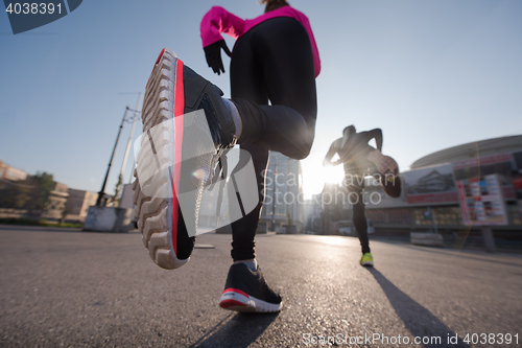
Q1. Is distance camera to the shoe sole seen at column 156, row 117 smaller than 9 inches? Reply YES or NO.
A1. NO

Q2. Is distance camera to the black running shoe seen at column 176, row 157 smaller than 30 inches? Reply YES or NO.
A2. YES

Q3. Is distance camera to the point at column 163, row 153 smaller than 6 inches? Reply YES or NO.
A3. NO

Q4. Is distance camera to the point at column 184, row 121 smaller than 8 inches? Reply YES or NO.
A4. NO

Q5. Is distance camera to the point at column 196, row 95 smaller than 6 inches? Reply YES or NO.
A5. NO

